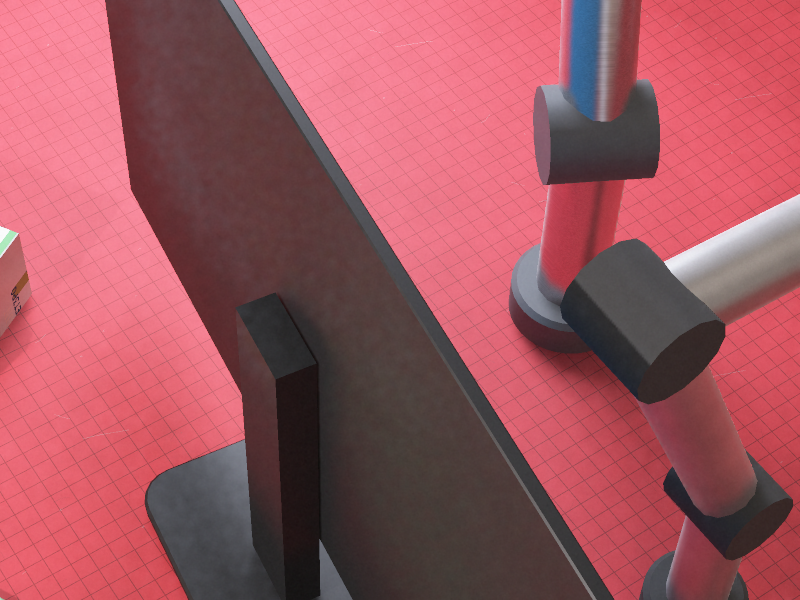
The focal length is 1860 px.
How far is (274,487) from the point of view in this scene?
1.131 m

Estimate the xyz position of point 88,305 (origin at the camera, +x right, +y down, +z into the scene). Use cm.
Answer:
(-23.5, 0.4, 140.0)

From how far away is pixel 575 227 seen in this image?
129.3 centimetres

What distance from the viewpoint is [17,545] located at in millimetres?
1274

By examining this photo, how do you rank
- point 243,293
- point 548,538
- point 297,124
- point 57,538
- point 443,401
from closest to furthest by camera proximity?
point 548,538
point 443,401
point 297,124
point 243,293
point 57,538

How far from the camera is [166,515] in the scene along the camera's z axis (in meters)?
1.280

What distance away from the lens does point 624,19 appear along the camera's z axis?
118.3cm

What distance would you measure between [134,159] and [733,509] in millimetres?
495

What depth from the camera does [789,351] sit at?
1391 mm

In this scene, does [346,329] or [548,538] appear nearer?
[548,538]

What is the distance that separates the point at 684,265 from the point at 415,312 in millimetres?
135

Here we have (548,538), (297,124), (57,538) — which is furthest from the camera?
(57,538)

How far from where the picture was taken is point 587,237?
51.18 inches

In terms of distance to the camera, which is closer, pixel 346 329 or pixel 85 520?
pixel 346 329

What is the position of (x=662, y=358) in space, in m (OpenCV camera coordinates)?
(0.120, 0.027, 0.849)

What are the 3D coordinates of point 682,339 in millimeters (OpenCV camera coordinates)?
(129, 18, 848)

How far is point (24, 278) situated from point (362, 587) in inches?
16.05

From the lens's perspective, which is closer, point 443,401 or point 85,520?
point 443,401

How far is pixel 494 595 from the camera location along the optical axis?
0.880 m

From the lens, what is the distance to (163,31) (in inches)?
43.03

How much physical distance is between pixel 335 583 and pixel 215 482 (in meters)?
0.116

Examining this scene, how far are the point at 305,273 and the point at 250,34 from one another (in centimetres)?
13.2

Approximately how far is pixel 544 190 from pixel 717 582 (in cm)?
41.3
